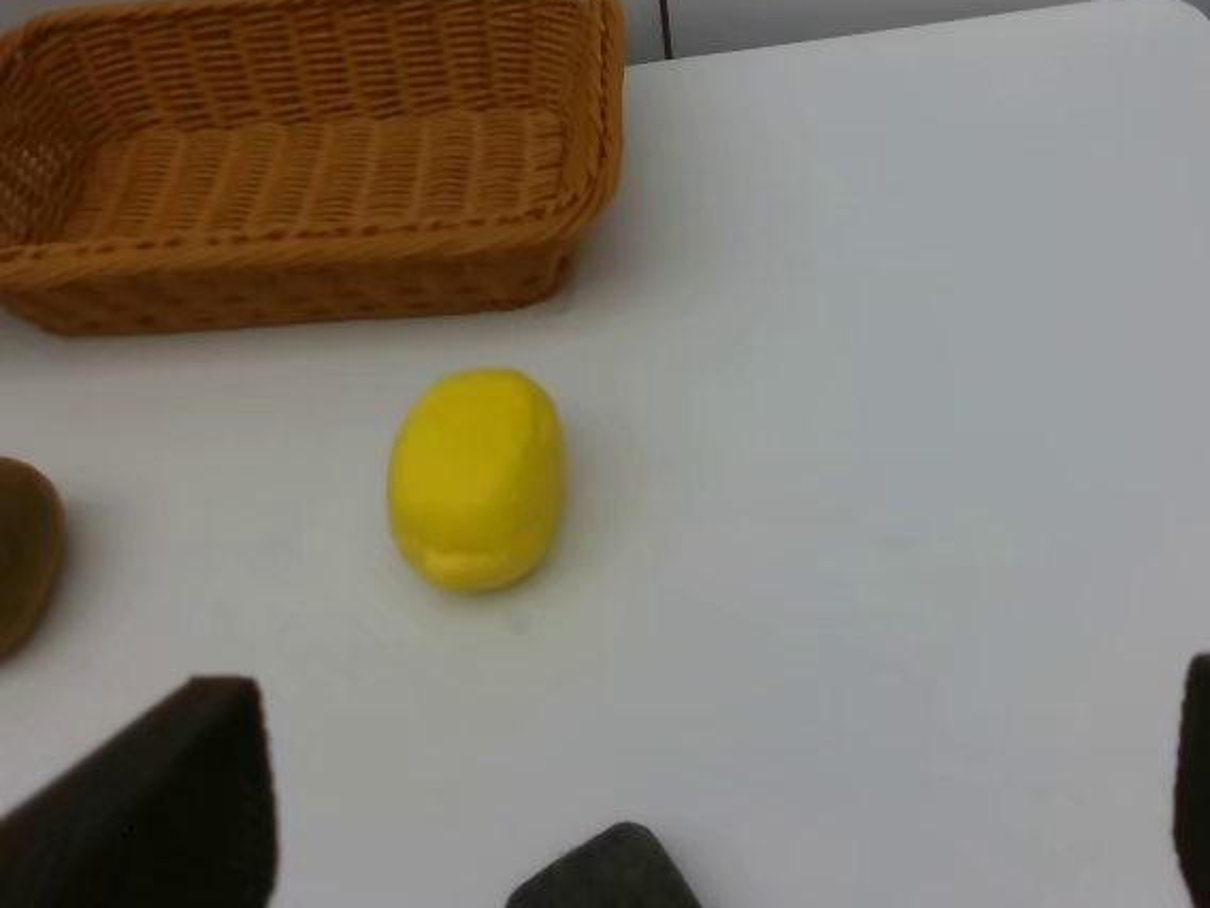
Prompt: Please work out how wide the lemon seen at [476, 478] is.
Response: approx. 61 millimeters

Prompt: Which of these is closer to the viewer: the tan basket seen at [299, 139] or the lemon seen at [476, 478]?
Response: the lemon

